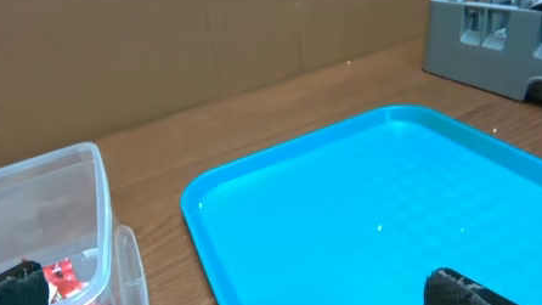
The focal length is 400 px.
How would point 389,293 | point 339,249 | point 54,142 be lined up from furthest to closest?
point 54,142
point 339,249
point 389,293

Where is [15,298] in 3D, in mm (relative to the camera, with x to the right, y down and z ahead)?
(-53, 30, 78)

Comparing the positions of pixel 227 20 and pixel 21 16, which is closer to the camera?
pixel 21 16

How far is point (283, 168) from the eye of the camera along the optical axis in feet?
1.420

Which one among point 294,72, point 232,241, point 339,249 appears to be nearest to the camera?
point 339,249

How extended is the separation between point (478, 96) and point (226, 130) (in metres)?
0.323

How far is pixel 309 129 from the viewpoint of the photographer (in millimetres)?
504

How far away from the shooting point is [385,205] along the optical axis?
0.360m

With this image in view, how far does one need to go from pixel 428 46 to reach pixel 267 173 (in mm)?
342

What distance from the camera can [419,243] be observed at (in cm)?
31.8

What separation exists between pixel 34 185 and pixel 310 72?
1.546ft

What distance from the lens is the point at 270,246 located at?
0.338 meters

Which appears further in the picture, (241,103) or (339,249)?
(241,103)

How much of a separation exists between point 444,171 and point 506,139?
93mm

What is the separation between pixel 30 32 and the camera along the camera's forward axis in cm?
48.4

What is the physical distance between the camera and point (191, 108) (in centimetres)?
61.8

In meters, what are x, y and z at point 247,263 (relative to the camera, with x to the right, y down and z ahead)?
(-0.020, 0.091, 0.326)

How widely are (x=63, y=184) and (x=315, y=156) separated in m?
0.256

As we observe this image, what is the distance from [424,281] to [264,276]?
0.116 m

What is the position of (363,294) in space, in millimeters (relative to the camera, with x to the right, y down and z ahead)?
(65, 100, 286)

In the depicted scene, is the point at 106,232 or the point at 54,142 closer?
the point at 106,232

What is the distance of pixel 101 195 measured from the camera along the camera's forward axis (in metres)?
0.255

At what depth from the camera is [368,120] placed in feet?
1.565
